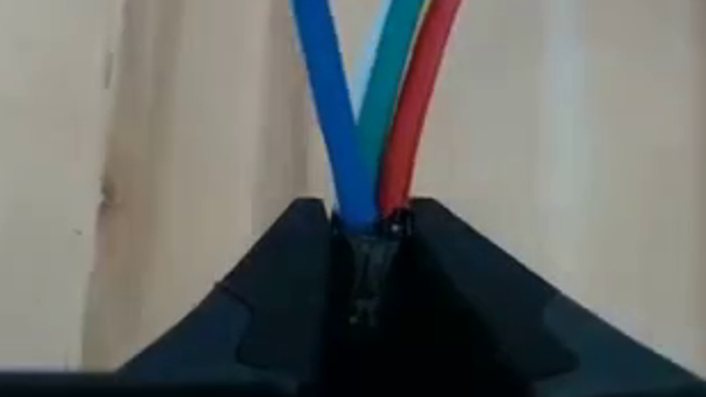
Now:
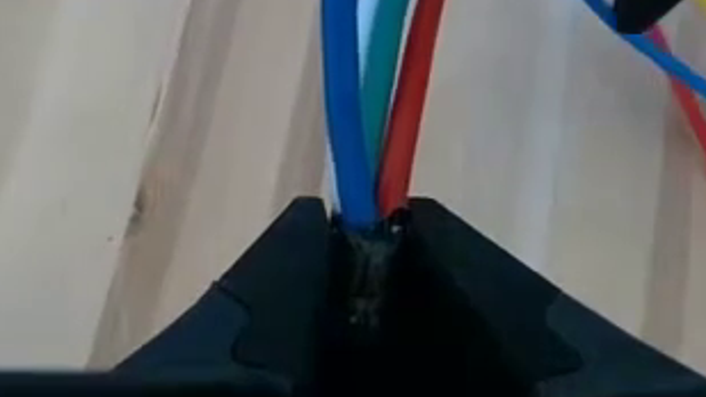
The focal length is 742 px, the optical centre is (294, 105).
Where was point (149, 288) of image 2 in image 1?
[125, 279]
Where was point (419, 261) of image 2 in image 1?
on the gripper
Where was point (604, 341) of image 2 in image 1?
on the gripper
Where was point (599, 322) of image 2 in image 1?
on the gripper
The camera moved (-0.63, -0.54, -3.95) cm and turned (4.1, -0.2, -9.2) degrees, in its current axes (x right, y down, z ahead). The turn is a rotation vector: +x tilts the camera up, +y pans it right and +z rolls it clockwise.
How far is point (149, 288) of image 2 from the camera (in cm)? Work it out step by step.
In image 1: (125, 279)
Lens distortion: small
Without the rotation = (125, 279) rotated by (-4.1, 0.2, 9.2) degrees = (94, 306)
Disparity in x = 94 − 149 = -55 px
Pixels from centre = 94 − 294 = -200 px
Depth = (focal length × move right − pixels from centre × move ahead) / disparity = (742 × (-0.63) − (-200) × (-3.95)) / (-55) = (-467.46 − 790) / (-55) = -1257.46 / (-55) = 22.9 cm
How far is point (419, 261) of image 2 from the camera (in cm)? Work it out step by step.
In image 1: it moves with the camera, so can't triangulate
Estimated depth ≈ 8.6 cm
